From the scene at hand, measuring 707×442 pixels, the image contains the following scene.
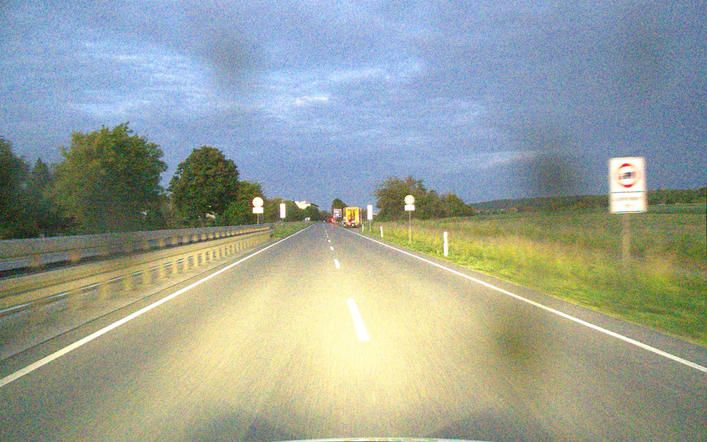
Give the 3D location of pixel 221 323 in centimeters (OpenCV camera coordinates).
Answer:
(-203, 148, 873)

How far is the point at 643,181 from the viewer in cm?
1414

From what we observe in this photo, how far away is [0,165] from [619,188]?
113ft

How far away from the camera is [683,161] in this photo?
44.6 feet

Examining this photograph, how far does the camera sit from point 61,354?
6.73 metres

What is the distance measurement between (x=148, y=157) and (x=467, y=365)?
55.6 meters

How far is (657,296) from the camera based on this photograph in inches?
469

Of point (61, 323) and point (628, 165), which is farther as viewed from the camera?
point (628, 165)

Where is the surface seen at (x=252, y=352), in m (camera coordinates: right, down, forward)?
(-1.22, 1.48, 6.83)

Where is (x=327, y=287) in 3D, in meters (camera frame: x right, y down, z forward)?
(-0.72, 1.52, 13.55)

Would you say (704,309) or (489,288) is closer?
(704,309)

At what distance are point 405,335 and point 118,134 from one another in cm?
5257

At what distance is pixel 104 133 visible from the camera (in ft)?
178

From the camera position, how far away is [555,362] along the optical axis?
21.2 ft

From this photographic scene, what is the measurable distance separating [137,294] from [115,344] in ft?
16.0

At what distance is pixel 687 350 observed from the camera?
7.14 meters

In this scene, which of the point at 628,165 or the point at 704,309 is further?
the point at 628,165

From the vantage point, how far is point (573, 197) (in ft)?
47.9

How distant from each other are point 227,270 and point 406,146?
22195mm

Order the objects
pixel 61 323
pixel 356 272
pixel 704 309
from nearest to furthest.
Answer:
1. pixel 61 323
2. pixel 704 309
3. pixel 356 272

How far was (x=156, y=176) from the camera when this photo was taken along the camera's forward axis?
208 ft

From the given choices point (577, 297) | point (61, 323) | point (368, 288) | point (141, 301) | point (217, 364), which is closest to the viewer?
point (217, 364)

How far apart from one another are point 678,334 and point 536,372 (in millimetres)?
3289
